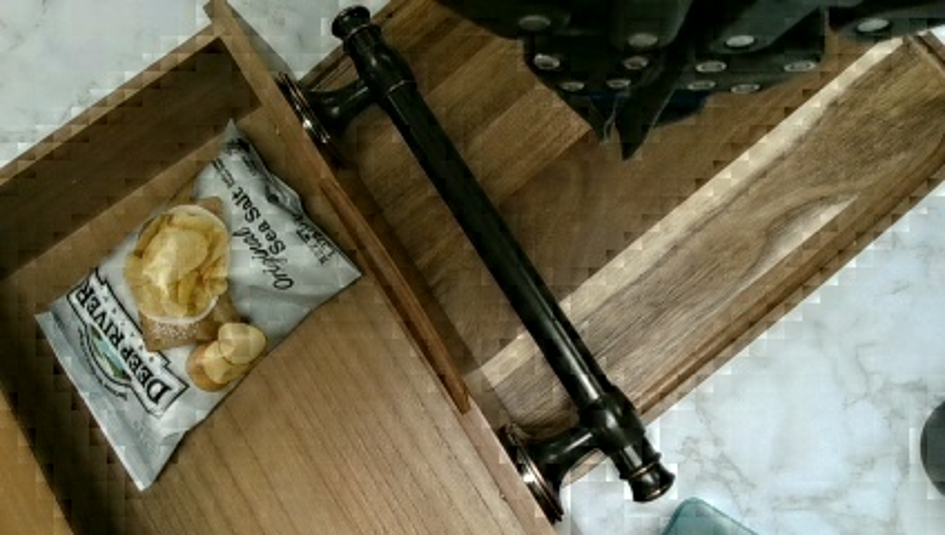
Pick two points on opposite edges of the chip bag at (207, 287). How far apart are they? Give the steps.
Physical size ≈ 17.0 cm
Endpoints: (89, 405), (297, 199)
Apparent size = √((297 − 89)² + (405 − 199)²) = 293 px
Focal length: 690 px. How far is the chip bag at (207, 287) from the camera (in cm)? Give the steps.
Depth = focal length × physical size ÷ apparent size = 690 × 17.0 ÷ 293 = 40.0 cm
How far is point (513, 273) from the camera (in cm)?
36.3
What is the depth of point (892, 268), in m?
0.421
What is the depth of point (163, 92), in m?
0.385
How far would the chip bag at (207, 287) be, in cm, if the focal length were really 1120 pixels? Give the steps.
Depth = focal length × physical size ÷ apparent size = 1120 × 17.0 ÷ 293 = 65.0 cm
